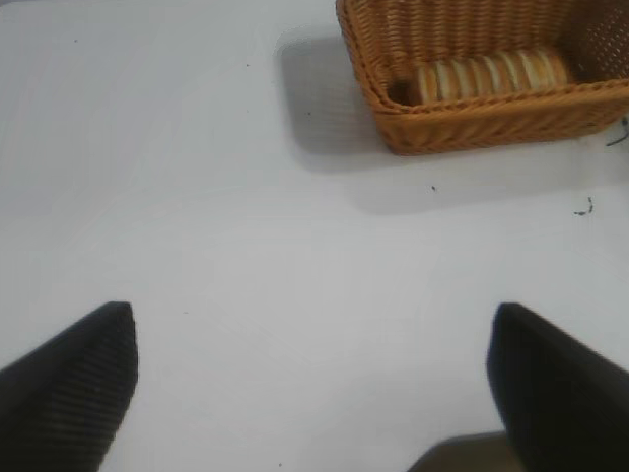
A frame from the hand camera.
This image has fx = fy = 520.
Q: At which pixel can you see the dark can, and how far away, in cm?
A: I can't answer that: there isn't a dark can in the photo.
Q: Say whether the point at [68, 176] is located less than 30 centimeters from the camera that shot this. True or false?
A: false
